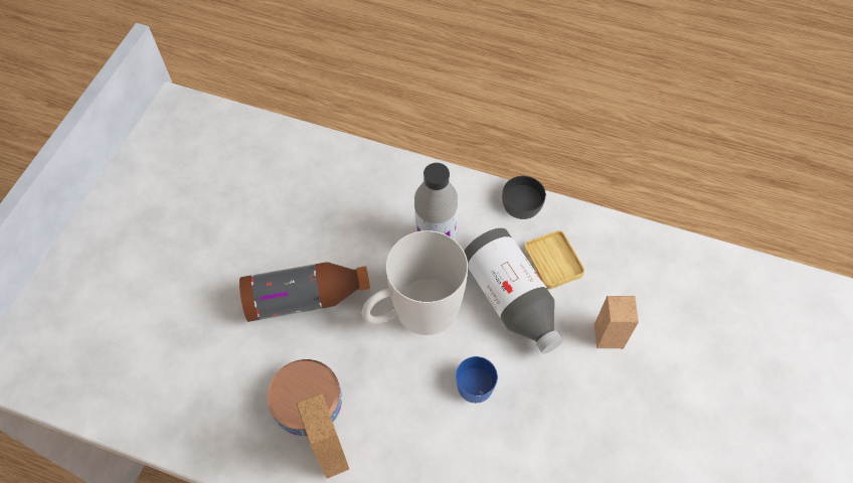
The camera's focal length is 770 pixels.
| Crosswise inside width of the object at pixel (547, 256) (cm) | 5.3 |
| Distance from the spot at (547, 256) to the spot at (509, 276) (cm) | 11.0 |
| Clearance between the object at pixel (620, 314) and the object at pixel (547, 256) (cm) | 6.5 |
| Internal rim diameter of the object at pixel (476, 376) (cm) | 4.7 |
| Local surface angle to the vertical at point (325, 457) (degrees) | 0 |
